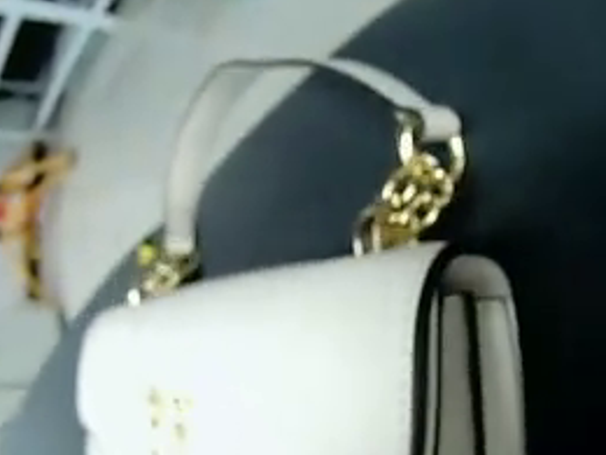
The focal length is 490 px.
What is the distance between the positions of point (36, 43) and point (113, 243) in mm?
2004

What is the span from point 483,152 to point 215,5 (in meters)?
1.879

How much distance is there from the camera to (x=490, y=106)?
0.140 m

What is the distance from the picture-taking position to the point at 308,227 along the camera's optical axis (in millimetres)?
189

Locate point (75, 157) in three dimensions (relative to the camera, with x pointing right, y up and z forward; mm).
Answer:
(-1378, 488, 2788)

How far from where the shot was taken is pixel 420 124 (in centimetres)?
14.6

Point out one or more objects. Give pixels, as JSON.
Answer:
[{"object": "small gold emblem", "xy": [168, 435]}, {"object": "bag", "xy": [285, 360]}]

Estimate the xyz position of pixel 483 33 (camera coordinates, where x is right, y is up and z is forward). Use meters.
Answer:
(0.053, 0.065, 0.144)

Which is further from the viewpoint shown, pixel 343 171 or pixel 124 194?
pixel 124 194

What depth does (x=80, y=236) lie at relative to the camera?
2597 mm

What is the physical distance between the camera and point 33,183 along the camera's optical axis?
318.0 centimetres

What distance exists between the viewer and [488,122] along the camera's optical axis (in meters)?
0.140

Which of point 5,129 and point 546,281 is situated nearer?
point 546,281

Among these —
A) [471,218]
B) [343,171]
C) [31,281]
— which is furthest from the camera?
[31,281]

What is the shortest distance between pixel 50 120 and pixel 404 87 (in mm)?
3887

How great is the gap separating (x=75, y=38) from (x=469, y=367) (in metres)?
3.321

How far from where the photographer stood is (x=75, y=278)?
103.45 inches

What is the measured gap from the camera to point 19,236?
3.002m
